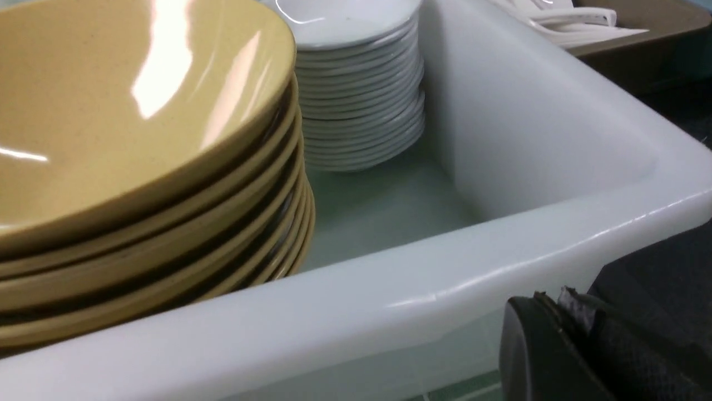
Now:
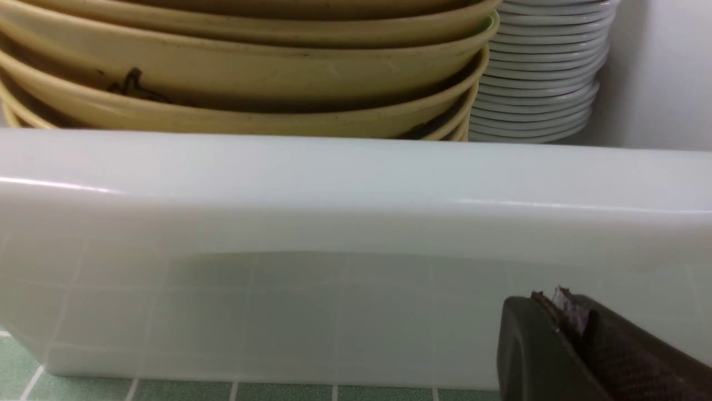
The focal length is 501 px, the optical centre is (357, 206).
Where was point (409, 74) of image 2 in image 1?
[226, 219]
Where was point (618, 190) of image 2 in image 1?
[398, 291]
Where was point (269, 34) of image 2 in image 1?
[86, 253]
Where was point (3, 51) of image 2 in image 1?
out of view
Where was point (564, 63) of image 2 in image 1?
[385, 94]
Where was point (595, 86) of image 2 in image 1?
[421, 96]
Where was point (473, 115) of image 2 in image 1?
[324, 153]
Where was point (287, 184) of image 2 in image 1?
[140, 376]
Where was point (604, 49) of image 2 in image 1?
[418, 67]
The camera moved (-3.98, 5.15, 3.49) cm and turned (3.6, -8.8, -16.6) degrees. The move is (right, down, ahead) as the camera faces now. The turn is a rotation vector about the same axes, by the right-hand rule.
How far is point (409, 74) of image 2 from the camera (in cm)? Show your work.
In image 1: (226, 219)
Lens distortion: small
With the camera's turn undone = (226, 219) rotated by (-3.6, 8.8, 16.6) degrees = (302, 223)
Parallax in y = 223 - 74 = 149 px
Pixels from centre = 223 - 206 = 17 px
Depth = (focal length · move down - pixels from centre · move ahead) / parallax = (501 · 5.15 - 17 · 3.49) / 149 = (2580.15 - 59.33) / 149 = 2520.82 / 149 = 16.9 cm
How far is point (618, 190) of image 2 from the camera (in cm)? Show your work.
In image 1: (398, 291)
Lens distortion: small
With the camera's turn undone = (398, 291) rotated by (-3.6, 8.8, 16.6) degrees = (445, 345)
Parallax in x = 445 - 618 = -173 px
Pixels from centre = 445 - 357 = 88 px
Depth = (focal length · move right - pixels from centre · move ahead) / parallax = (501 · (-3.98) - 88 · 3.49) / (-173) = (-1993.98 - 307.12) / (-173) = -2301.1 / (-173) = 13.3 cm
